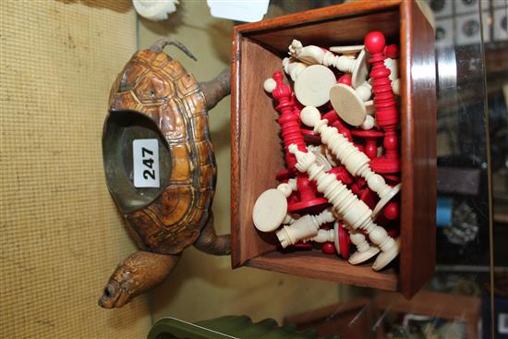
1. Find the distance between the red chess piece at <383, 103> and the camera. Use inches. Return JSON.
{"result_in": 14.8}
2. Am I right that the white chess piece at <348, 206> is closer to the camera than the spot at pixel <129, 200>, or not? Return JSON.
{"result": true}
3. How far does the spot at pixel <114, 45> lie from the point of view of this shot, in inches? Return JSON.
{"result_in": 21.5}
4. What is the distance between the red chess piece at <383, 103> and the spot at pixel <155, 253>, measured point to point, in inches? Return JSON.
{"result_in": 8.6}
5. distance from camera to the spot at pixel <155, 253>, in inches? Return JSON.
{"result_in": 18.7}
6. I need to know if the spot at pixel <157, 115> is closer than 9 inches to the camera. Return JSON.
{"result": false}
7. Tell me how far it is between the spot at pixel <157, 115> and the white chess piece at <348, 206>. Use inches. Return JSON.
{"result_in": 6.4}
